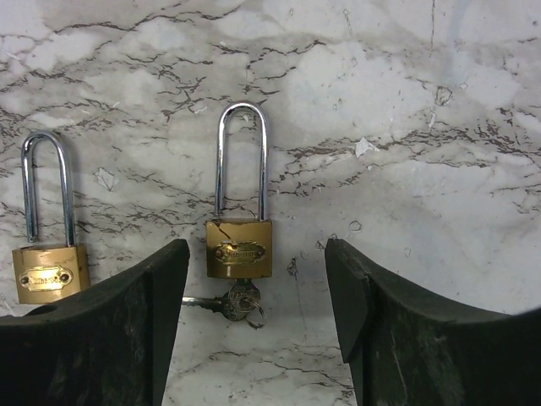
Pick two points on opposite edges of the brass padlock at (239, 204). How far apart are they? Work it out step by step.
True size ~ 7.9 cm
Opposite edges: (239, 102), (239, 278)
Size in the image = 278 - 102 = 176 px
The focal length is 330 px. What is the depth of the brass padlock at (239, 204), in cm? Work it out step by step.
Depth = focal length * true size / size in the image = 330 * 7.9 / 176 = 14.8 cm
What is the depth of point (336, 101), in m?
0.15
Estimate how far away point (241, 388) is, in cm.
16.8
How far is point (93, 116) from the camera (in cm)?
15.5
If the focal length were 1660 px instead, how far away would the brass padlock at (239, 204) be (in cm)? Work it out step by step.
Depth = focal length * true size / size in the image = 1660 * 7.9 / 176 = 74.5 cm
